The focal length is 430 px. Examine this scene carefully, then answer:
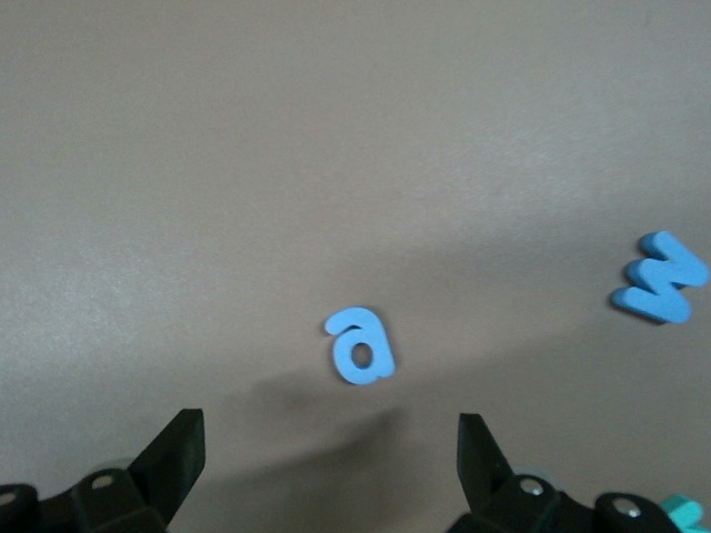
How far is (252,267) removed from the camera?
0.619 feet

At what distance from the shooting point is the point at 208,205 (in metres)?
0.188

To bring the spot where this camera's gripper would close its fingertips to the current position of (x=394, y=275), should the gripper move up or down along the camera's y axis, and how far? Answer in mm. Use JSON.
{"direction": "up", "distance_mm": 60}

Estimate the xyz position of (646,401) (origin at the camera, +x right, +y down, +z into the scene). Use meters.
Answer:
(0.134, 0.061, 0.200)

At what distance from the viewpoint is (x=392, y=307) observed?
193 millimetres

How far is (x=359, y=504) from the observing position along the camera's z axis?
18.9 centimetres

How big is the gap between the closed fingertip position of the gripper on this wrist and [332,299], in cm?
5.7

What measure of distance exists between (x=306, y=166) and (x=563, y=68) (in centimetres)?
13.0

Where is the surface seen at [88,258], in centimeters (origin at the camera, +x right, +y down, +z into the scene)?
(-11.7, -0.6, 18.4)

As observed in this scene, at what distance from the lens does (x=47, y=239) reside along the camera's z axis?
183 mm

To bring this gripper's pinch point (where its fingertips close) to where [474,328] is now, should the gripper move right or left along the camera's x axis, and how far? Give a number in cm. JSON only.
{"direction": "right", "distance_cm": 6.3}

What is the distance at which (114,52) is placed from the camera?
187mm

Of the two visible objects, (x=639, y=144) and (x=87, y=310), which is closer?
(x=87, y=310)

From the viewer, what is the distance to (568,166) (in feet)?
0.658

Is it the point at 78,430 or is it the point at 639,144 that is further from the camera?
the point at 639,144

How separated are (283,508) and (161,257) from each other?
12.2 cm

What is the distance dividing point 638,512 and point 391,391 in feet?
0.358

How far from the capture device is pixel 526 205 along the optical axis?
19.8 centimetres

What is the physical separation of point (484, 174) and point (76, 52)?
0.189 m

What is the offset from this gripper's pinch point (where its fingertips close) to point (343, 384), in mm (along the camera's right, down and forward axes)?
(4, -12, 26)

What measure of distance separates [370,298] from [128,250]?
10.7 cm

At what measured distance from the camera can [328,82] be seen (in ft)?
0.635

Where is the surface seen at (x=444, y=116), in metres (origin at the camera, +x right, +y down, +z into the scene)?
(0.039, -0.071, 0.197)

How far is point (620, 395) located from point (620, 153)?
0.114 metres
